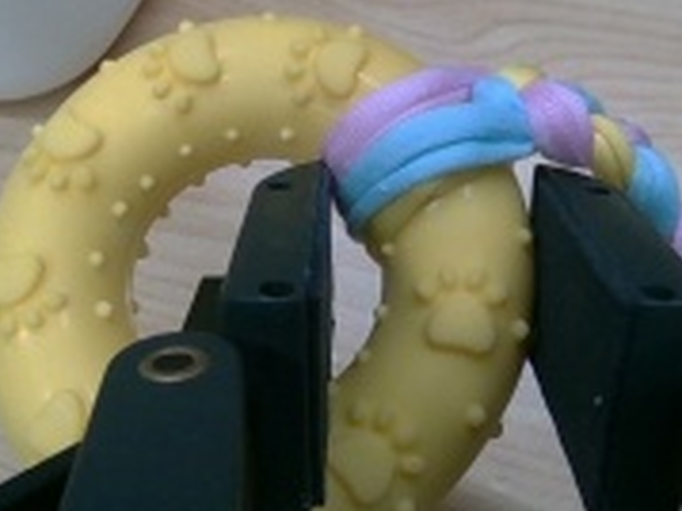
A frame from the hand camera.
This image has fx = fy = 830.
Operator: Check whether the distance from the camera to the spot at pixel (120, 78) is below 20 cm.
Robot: Yes
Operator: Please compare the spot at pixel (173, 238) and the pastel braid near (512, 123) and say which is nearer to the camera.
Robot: The pastel braid near (512, 123)
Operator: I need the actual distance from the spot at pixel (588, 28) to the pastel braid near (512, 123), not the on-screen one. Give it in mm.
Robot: 130 mm
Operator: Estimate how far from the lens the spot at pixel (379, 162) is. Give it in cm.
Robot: 9.6 cm
